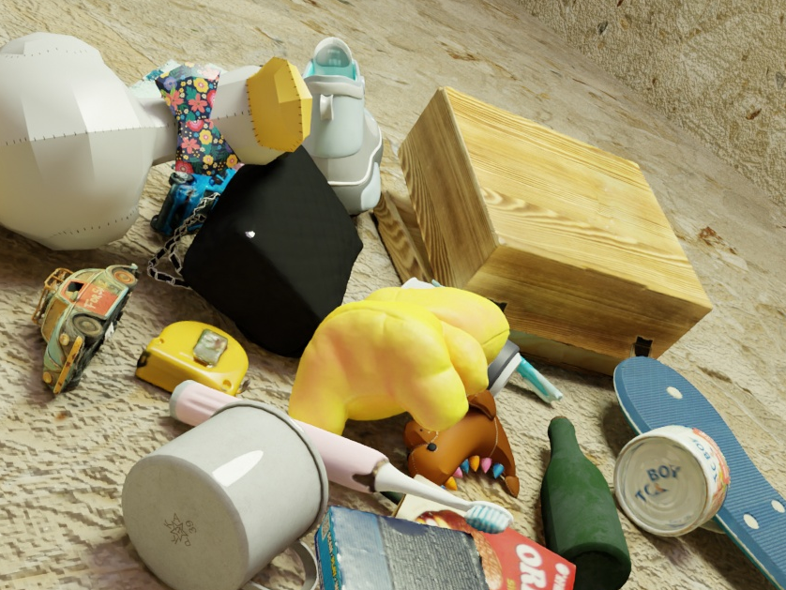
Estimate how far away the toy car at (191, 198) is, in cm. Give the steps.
Opposite edges: (158, 233), (234, 169)
Real size across the line of sight ≈ 8.4 cm
Size in the image = √((234 − 158)² + (233 − 169)²) = 99 px
Focal length ≈ 860 px
Depth = focal length × real size ÷ size in the image = 860 × 8.4 ÷ 99 = 73.0 cm
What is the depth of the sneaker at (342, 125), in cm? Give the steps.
Opposite edges: (318, 43), (371, 209)
Real size across the line of sight ≈ 18.2 cm
Size in the image = √((371 − 318)² + (209 − 43)²) = 174 px
Depth = focal length × real size ÷ size in the image = 860 × 18.2 ÷ 174 = 90.0 cm
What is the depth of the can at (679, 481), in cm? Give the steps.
Opposite edges: (613, 481), (730, 481)
Real size across the line of sight ≈ 9.5 cm
Size in the image = 730 − 613 = 117 px
Depth = focal length × real size ÷ size in the image = 860 × 9.5 ÷ 117 = 69.8 cm
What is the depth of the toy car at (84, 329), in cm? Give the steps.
Opposite edges: (116, 264), (55, 394)
Real size across the line of sight ≈ 8.8 cm
Size in the image = √((116 − 55)² + (394 − 264)²) = 144 px
Depth = focal length × real size ÷ size in the image = 860 × 8.8 ÷ 144 = 52.6 cm
